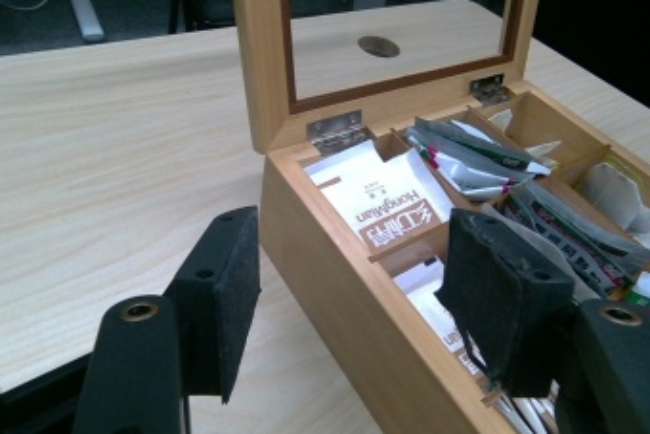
* **width of the hinge seen at (x=337, y=132) (cm):** 2
